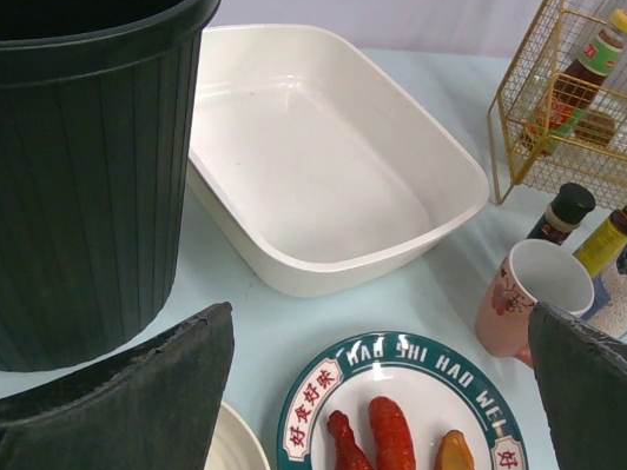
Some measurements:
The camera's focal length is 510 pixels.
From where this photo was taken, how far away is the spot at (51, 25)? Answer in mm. Maybe 395 millimetres.
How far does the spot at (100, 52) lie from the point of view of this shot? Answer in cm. It's about 21.5 centimetres away.
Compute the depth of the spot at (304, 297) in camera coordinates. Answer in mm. About 468 millimetres from the camera.
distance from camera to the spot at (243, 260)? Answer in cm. Approximately 49.7 centimetres.
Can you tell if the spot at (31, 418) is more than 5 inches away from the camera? no
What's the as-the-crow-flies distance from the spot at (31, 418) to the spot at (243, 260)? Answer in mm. They're about 422 millimetres apart.
